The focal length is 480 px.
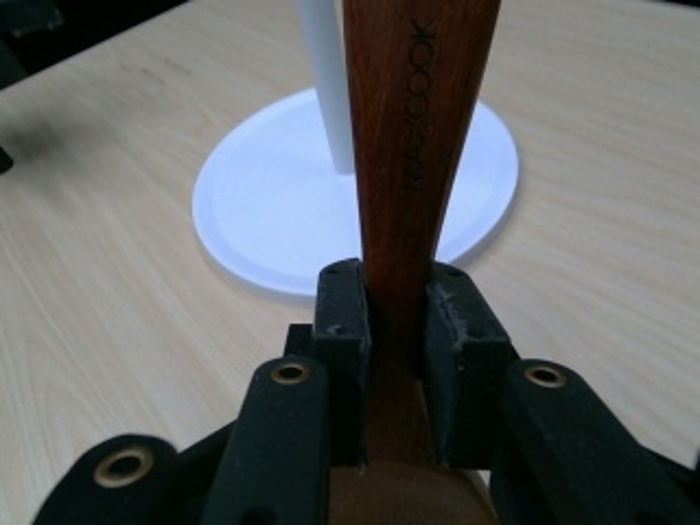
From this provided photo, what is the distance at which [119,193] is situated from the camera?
0.351 metres

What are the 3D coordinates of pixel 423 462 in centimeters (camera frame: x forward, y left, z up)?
(9.5, -1.5, -4.0)

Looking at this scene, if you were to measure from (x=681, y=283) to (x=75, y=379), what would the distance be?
1.036 ft

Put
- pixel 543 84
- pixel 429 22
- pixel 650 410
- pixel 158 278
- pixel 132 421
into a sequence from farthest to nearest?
pixel 543 84 → pixel 158 278 → pixel 132 421 → pixel 650 410 → pixel 429 22

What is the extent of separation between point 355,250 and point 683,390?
0.165 metres

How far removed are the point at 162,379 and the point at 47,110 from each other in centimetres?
35.3

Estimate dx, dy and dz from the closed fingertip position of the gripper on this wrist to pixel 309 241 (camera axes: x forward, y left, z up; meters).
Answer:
(0.164, 0.031, 0.019)

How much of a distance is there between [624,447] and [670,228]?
25.1cm

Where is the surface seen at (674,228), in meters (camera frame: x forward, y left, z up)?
(0.257, -0.175, 0.018)

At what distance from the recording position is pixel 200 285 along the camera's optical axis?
28.1 centimetres

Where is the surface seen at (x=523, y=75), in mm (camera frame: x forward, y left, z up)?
(367, -134, 145)

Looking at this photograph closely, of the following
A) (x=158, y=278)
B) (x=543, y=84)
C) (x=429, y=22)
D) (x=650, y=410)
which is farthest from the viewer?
(x=543, y=84)

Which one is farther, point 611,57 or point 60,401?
point 611,57

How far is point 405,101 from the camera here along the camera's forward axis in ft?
0.222

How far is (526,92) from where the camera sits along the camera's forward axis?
354 millimetres

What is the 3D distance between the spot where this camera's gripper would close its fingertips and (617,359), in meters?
0.158

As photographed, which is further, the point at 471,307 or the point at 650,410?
the point at 650,410

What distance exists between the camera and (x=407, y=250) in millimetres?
84

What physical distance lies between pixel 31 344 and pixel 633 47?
0.468 m

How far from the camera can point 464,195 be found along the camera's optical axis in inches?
10.97

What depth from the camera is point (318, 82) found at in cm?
26.2

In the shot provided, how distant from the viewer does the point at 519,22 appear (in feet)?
1.368

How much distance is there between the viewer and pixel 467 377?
0.072m

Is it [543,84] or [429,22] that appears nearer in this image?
[429,22]

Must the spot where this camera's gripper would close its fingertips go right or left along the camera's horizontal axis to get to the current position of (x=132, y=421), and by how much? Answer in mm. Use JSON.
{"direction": "left", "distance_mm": 114}

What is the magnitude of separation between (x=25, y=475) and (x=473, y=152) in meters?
0.301

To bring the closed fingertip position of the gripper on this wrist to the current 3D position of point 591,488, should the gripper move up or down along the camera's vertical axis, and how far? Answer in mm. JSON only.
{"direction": "down", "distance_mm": 16}
